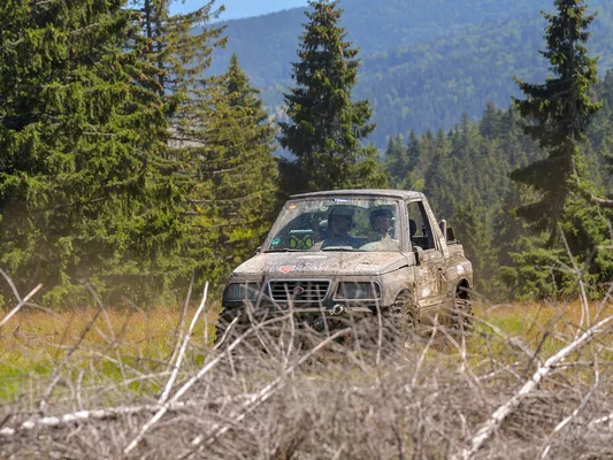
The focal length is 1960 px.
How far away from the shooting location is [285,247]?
66.2 feet

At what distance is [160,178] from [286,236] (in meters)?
33.1

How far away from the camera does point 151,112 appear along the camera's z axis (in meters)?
46.9

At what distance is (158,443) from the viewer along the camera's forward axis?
8240 mm

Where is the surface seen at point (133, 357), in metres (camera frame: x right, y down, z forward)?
(-0.85, 0.63, 9.67)

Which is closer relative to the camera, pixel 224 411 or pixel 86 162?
pixel 224 411

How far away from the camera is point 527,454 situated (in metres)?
8.84

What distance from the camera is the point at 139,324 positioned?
25471 millimetres

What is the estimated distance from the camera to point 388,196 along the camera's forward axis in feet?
67.4

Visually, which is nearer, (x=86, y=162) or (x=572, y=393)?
(x=572, y=393)

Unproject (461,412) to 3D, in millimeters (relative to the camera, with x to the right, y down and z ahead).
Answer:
(741, 871, 9369)

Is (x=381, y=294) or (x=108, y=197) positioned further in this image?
(x=108, y=197)

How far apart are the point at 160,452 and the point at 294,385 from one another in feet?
2.91

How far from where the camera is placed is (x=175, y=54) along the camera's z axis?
78.2m

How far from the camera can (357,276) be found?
58.3 feet

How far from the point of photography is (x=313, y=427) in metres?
8.46

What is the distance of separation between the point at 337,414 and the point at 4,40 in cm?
3163

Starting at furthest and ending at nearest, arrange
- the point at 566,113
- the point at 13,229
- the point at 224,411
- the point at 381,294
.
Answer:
the point at 566,113 → the point at 13,229 → the point at 381,294 → the point at 224,411

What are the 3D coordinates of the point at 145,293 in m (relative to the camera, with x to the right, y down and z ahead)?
(-5.33, 2.11, 64.98)

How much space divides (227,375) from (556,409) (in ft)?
5.46

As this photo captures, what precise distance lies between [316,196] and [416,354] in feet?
37.2

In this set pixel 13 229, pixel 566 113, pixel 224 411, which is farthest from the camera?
pixel 566 113

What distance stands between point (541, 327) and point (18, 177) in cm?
3039
